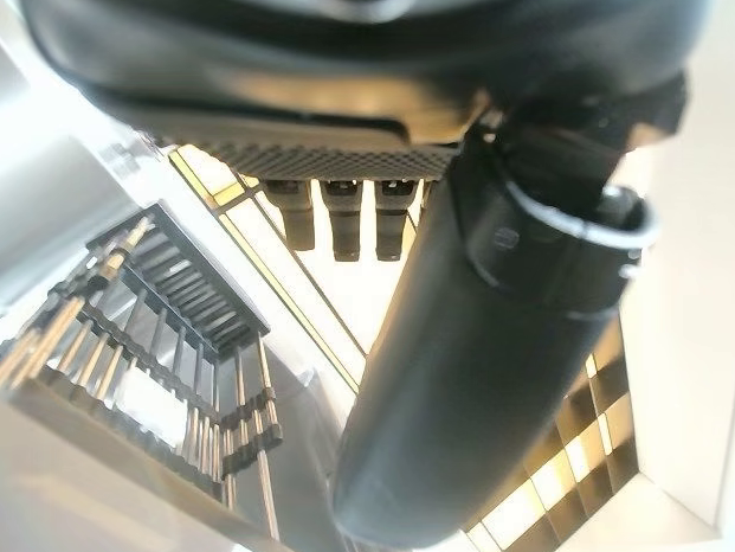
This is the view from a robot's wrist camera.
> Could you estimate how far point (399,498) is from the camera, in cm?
8
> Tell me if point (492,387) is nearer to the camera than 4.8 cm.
No.
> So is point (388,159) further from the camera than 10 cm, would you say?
No.
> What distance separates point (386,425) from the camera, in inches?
3
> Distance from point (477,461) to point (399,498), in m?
0.02
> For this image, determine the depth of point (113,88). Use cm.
5
